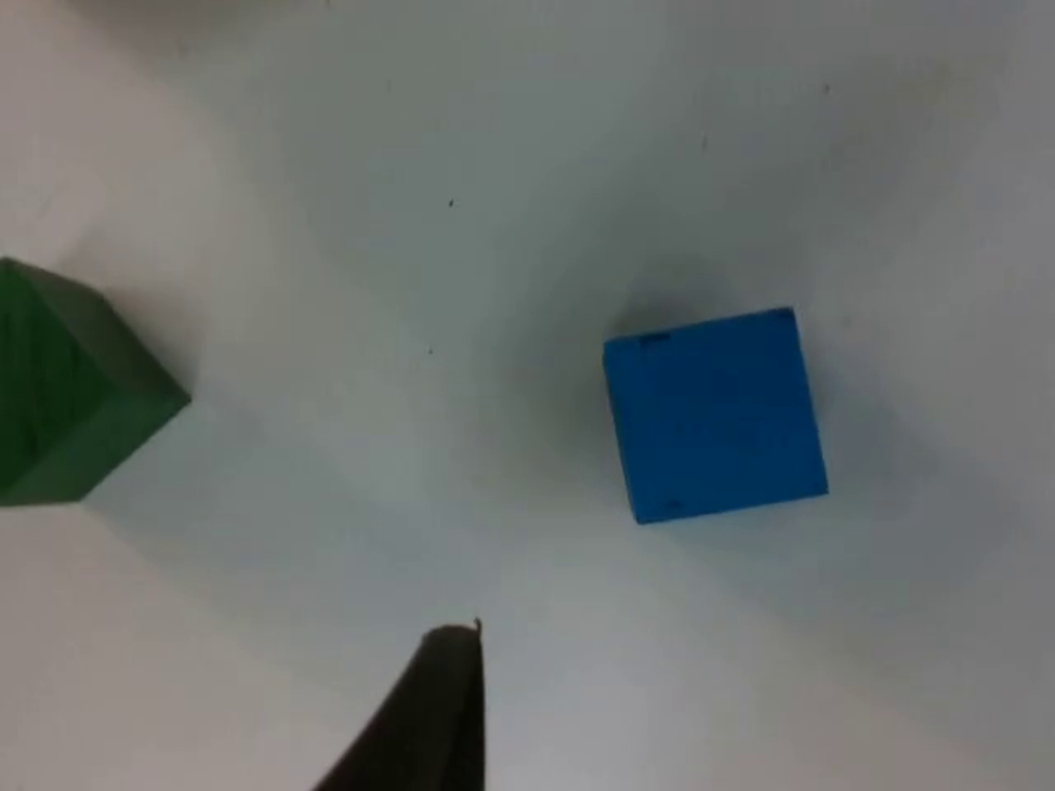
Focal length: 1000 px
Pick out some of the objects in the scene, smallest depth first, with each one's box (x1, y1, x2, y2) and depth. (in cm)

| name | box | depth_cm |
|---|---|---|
| blue cube | [603, 308, 828, 524] | 25.9 |
| green block | [0, 259, 190, 506] | 27.0 |

